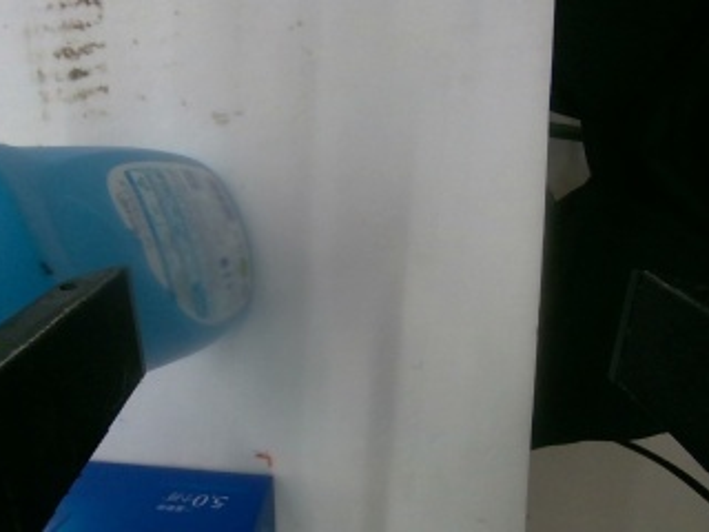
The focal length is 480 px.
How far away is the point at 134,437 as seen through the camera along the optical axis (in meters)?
0.272

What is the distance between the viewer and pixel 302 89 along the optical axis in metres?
0.240

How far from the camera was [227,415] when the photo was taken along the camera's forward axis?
0.267 meters

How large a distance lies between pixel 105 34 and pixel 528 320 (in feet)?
0.865

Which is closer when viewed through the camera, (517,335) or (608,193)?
(517,335)

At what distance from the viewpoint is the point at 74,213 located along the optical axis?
116 millimetres

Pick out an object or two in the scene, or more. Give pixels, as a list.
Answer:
- blue bottle (67, 238)

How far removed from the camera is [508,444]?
0.261 m

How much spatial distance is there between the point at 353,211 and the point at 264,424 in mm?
128

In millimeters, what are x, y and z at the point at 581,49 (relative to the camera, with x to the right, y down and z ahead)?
(155, -148, 336)

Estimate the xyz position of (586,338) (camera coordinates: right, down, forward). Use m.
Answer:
(0.167, 0.052, 0.356)

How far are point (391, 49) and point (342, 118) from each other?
0.131 ft

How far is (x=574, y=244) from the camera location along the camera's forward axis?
35.7cm

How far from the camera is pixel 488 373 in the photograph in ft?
0.839

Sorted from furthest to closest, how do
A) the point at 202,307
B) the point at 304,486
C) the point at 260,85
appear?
the point at 304,486, the point at 260,85, the point at 202,307

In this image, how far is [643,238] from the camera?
0.346m

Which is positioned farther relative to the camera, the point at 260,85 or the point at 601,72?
the point at 601,72

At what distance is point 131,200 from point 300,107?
12.0 cm
